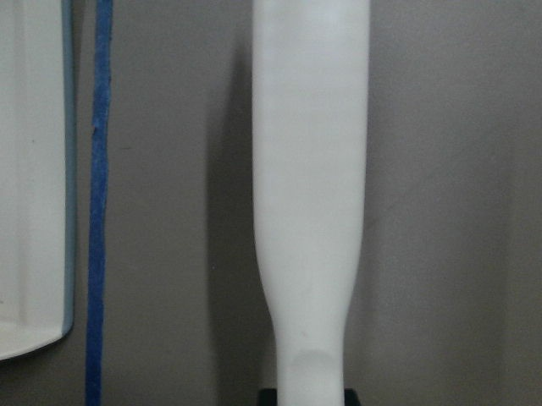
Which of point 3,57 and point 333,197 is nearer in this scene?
point 333,197

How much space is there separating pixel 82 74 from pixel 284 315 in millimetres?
185

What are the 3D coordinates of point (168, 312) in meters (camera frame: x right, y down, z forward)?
(-0.062, 0.066, 0.232)

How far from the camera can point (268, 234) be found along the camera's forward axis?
0.412 feet

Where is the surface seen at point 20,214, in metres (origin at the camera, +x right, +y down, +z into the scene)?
(-0.146, 0.007, 0.227)

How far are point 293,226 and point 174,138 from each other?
0.13 meters

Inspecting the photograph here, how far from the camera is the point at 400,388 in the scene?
0.764ft

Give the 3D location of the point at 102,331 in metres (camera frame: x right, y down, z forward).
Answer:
(-0.101, 0.077, 0.233)

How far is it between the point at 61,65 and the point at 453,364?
0.29 meters

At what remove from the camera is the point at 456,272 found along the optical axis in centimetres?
22.9

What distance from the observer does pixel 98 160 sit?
0.744 ft

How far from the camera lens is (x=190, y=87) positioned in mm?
223

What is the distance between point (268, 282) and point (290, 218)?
0.02 m

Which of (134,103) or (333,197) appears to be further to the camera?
(134,103)

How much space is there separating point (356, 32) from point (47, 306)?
223 millimetres

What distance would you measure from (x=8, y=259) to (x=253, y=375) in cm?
16.0

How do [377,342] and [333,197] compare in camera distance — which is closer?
[333,197]

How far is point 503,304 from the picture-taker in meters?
0.23

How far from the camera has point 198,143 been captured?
0.740 ft

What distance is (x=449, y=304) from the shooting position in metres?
0.23

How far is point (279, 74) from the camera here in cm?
11.9
